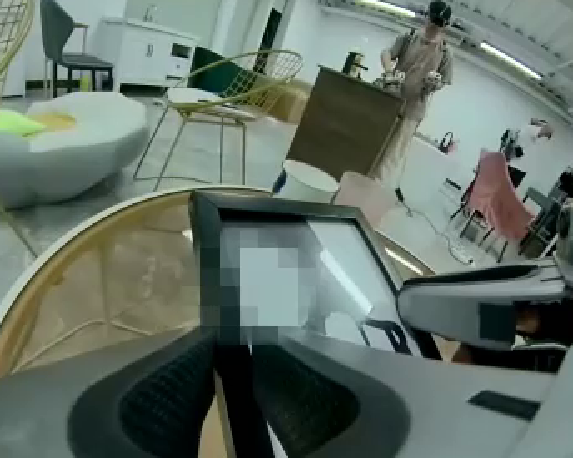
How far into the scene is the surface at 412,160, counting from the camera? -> 2.49 m
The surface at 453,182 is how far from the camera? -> 5.07 m
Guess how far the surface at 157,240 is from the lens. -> 0.26 m
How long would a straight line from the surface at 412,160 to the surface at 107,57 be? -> 3.22 m
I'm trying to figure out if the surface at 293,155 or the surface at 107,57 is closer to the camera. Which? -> the surface at 293,155
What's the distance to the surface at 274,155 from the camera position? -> 2.06 m
